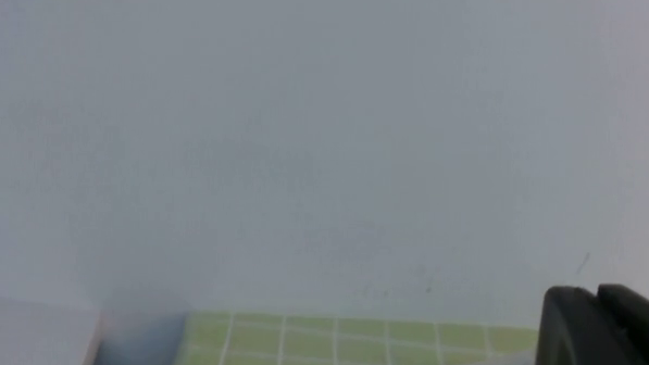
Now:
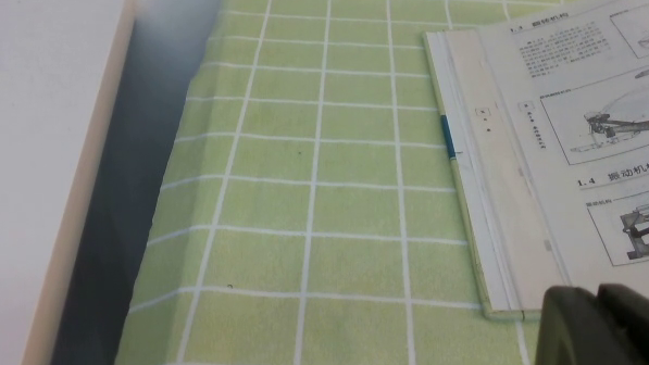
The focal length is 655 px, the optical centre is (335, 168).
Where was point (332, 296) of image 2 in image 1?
out of view
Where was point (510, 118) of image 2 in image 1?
out of view
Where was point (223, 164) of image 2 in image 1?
out of view
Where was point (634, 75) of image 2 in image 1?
out of view
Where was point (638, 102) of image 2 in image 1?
out of view
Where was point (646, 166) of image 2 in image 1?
out of view
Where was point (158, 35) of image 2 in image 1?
[118, 357]
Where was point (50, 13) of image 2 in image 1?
[21, 342]
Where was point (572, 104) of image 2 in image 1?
out of view
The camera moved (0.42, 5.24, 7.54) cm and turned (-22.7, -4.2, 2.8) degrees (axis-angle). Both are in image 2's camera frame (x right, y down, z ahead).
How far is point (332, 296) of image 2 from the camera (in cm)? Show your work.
Match in image 1: out of view, so can't triangulate
Estimated depth ≈ 32.4 cm
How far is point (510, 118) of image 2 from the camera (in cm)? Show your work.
Match in image 1: out of view, so can't triangulate
Estimated depth ≈ 42.2 cm
